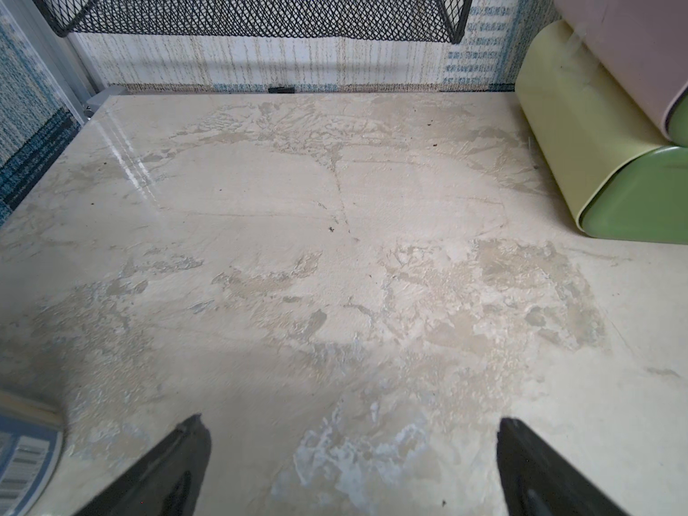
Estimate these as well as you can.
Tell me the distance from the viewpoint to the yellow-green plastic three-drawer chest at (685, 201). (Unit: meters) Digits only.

0.190

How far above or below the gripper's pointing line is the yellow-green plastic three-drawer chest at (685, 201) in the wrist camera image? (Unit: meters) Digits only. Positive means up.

0.034

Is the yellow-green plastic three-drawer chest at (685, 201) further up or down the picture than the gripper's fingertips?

up

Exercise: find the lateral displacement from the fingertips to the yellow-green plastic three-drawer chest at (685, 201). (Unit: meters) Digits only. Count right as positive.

0.209

